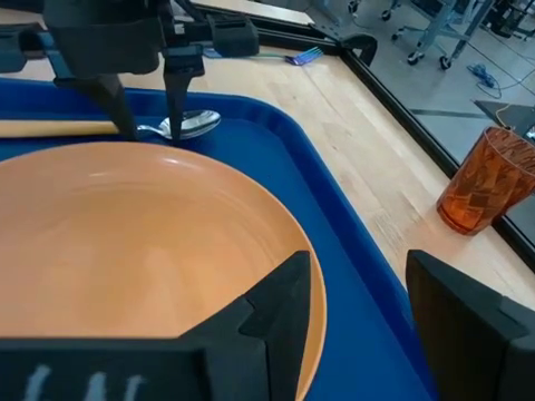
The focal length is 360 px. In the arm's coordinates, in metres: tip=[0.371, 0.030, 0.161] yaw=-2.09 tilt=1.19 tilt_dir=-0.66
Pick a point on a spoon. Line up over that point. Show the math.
Spoon: at (49, 127)
Spot straight below the gripper: below the picture
Gap right in the picture: about -0.204 m
Gap up in the picture: about 0.194 m
Picture right, in the arm's axes = (cos(yaw), sin(yaw)) = (cos(-2.09), sin(-2.09)) = (-0.496, -0.868)
Picture up, in the arm's axes = (-sin(yaw), cos(yaw)) = (0.868, -0.496)
Move = gap right * picture right + gap up * picture up = -0.204 * (-0.496, -0.868) + 0.194 * (0.868, -0.496) = (0.270, 0.081) m
New position = tip + move = (0.371, 0.030) + (0.270, 0.081) = (0.641, 0.111) m
Distance to move = sqrt(0.270^2 + 0.081^2) = 0.282 m
Lined up before moving (within 0.02 m)? 0.282 >= 0.02, so no
